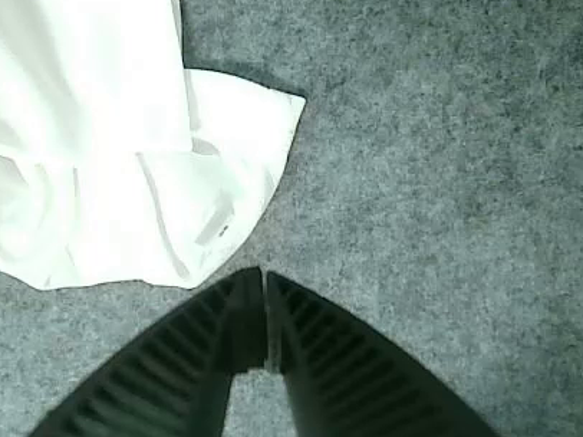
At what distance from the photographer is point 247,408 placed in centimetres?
25.7

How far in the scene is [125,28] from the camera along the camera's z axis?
20.2 cm

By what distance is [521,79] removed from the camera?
0.211 meters

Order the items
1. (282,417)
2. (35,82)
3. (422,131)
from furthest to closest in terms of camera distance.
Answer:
(282,417) → (422,131) → (35,82)

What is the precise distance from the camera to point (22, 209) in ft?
0.671

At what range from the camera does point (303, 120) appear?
0.721 ft

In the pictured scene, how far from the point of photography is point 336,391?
0.100 m

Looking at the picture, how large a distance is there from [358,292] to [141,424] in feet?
0.501

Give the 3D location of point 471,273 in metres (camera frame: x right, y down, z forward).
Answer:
(0.065, 0.020, 0.233)

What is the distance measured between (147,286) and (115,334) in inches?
0.95

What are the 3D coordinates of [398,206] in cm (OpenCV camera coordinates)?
(3.8, -0.4, 22.7)

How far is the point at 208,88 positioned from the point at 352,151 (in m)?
0.053

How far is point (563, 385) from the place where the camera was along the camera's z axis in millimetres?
244

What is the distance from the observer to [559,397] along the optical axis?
9.64 inches

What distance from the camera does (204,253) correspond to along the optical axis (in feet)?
0.701

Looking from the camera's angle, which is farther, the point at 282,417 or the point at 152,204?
the point at 282,417

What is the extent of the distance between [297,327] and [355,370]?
1.7 cm

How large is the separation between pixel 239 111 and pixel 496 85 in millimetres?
86

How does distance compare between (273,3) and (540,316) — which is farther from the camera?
(540,316)

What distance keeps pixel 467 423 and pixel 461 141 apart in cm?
14.3

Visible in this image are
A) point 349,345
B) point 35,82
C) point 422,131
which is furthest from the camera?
point 422,131

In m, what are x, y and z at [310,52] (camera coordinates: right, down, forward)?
(0.006, -0.055, 0.213)

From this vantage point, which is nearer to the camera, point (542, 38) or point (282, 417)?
point (542, 38)
